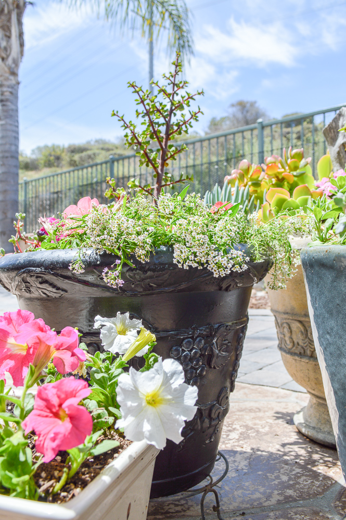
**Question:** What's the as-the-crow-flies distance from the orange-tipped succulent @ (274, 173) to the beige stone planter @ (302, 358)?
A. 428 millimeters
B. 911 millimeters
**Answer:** A.

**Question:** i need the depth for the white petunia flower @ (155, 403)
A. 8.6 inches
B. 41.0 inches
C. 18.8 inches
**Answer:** C.

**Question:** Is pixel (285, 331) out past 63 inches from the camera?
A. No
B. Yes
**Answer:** A.

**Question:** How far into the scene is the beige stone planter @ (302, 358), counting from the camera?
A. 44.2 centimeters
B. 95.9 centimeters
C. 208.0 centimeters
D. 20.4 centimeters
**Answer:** B.

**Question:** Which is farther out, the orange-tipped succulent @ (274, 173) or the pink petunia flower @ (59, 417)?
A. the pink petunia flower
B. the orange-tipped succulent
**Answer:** B.

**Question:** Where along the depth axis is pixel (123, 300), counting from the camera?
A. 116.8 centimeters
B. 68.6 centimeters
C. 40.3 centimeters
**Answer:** B.

